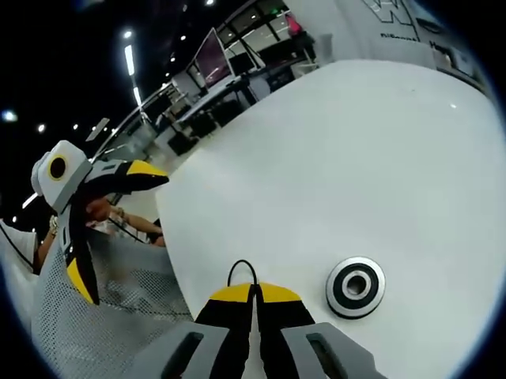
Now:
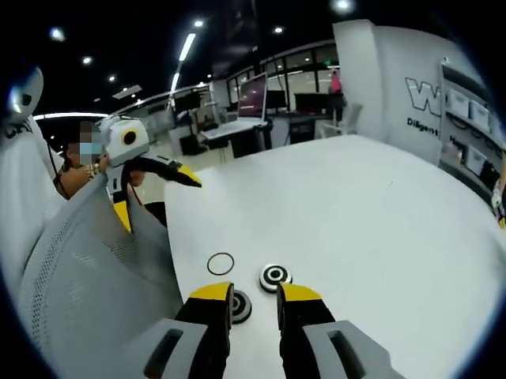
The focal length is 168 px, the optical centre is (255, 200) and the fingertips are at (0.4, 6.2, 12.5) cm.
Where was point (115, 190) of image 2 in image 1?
[65, 245]
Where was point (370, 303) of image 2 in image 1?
out of view
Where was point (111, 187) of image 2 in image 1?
[62, 243]
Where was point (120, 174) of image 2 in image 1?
[68, 219]
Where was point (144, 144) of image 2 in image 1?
[81, 166]
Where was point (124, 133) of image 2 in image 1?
[49, 167]
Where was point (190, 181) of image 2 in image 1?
[153, 179]
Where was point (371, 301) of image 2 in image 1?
out of view
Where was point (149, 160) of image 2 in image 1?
[94, 181]
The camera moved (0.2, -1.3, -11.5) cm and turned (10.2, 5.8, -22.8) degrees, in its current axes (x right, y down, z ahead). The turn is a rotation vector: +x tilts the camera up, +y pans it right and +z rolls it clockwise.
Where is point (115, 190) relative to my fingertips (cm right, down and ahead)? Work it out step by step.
Same point in image 1: (65, 245)
Lens distortion: too large to triangulate
Depth ≈ 17.7 cm
Right of the camera ≈ -20.0 cm
Down from the camera ≈ -1.4 cm
Offset = (right, down, depth) − fingertips = (-20.0, -1.4, 17.7) − (0.4, 6.2, 12.5) = (-20.4, -7.6, 5.2) cm
Is that point where the fingertips would close? no
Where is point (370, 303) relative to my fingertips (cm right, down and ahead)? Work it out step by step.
Same point in image 1: out of view, so can't triangulate
Depth ≈ 14.9 cm
Right of the camera ≈ 15.0 cm
Down from the camera ≈ 13.5 cm
Offset = (right, down, depth) − fingertips = (15.0, 13.5, 14.9) − (0.4, 6.2, 12.5) = (14.6, 7.3, 2.4) cm
Is that point where the fingertips would close? no
